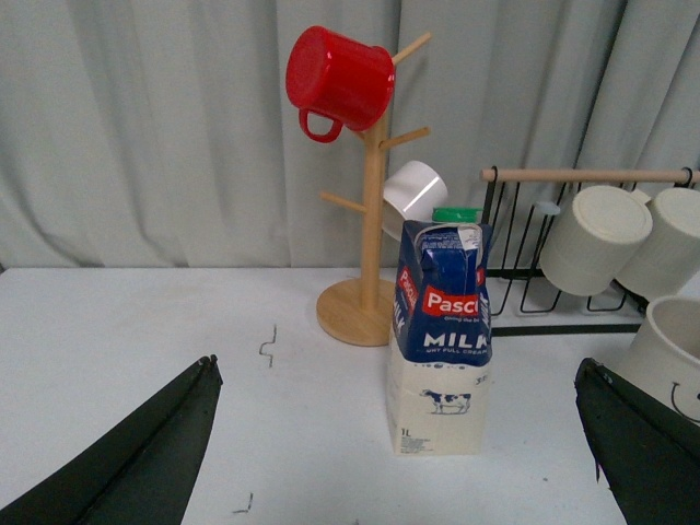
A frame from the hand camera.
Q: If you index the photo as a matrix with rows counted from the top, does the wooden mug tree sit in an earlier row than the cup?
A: no
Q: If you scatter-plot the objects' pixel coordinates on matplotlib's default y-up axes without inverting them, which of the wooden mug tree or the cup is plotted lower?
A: the cup
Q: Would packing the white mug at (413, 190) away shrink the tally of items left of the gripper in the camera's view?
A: no
